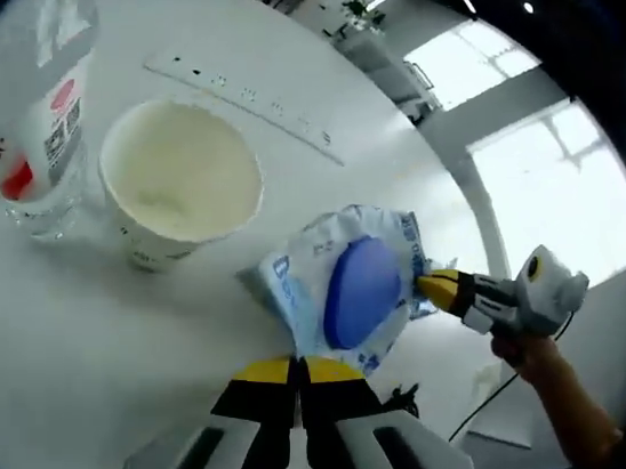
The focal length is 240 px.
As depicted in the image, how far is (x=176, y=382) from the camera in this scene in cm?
12.1

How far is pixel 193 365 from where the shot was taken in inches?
5.27

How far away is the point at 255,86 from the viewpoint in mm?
258

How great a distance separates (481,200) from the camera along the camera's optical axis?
190.7cm

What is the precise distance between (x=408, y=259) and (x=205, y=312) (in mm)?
204

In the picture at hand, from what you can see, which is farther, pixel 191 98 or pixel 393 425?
pixel 191 98

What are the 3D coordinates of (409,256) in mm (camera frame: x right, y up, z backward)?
(104, -23, -247)

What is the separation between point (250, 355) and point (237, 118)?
0.737 ft

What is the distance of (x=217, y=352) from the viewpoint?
5.83 inches

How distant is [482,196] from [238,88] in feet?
7.859

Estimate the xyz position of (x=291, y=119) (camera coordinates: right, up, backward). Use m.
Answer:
(-0.026, 0.143, -0.275)

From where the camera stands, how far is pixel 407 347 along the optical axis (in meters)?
0.281

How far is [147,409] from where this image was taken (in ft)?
0.329

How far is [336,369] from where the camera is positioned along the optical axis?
9.3cm

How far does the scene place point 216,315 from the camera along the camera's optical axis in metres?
0.158

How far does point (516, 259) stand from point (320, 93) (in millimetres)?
2309

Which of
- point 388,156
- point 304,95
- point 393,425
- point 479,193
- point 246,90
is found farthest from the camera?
point 479,193

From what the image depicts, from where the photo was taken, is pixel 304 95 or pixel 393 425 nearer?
pixel 393 425

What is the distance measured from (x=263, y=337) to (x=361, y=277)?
9.4 centimetres

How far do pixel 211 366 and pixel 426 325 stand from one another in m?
0.314

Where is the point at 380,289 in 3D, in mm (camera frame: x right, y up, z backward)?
(63, -50, -214)

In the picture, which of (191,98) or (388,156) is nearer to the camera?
(191,98)

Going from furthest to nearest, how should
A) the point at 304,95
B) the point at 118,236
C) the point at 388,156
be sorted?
1. the point at 388,156
2. the point at 304,95
3. the point at 118,236
